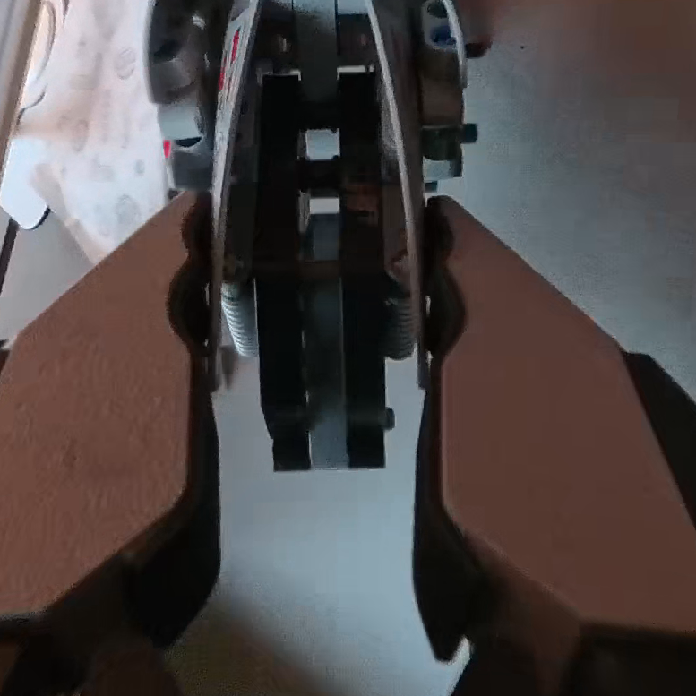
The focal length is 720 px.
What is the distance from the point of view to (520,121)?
0.213 m

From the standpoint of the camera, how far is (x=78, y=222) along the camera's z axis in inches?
15.65

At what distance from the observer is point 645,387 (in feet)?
0.295

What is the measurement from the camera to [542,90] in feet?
0.685

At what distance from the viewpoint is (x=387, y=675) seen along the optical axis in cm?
23.8

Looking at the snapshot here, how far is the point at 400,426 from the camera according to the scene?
0.787 ft
